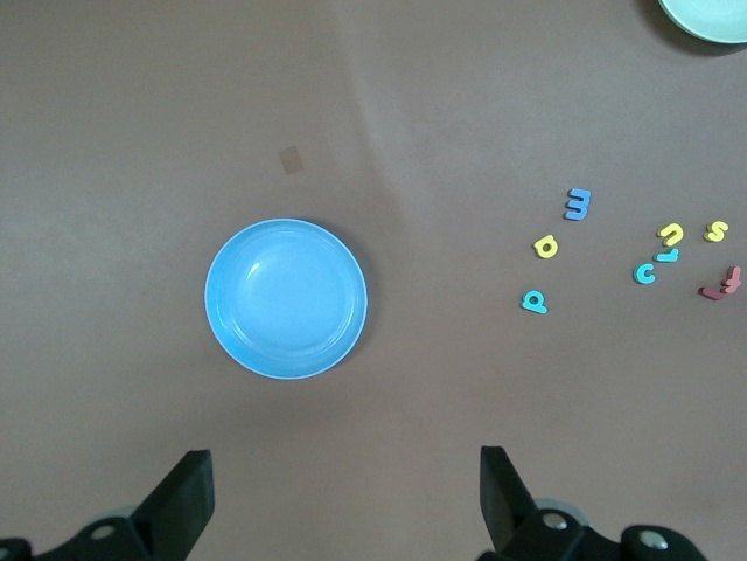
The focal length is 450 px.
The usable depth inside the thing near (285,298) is 1.9 cm.
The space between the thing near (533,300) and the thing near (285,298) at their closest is 19.2 cm.
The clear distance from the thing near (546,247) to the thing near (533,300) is 4.1 cm.
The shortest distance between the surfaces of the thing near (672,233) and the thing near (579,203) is 9.4 cm.
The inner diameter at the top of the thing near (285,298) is 18.6 cm.
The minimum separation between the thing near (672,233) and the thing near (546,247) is 12.6 cm.
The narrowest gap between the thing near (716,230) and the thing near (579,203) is 14.7 cm.
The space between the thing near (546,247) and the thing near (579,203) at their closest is 2.7 cm.
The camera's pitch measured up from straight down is 7 degrees.
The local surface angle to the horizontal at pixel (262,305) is 2 degrees.
